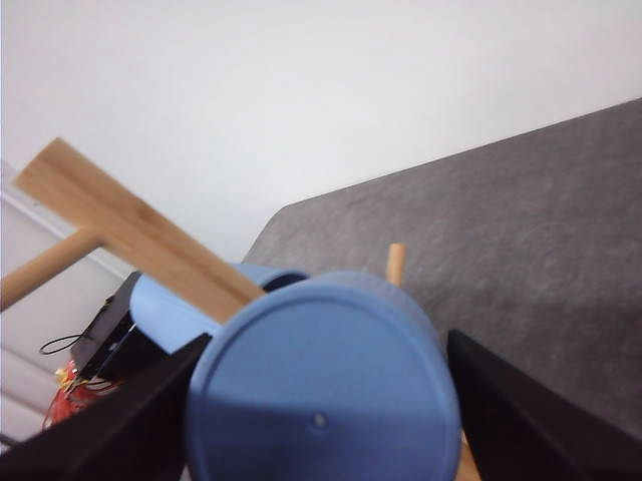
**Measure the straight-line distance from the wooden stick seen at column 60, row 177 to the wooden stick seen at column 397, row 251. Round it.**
Roughly 7in.

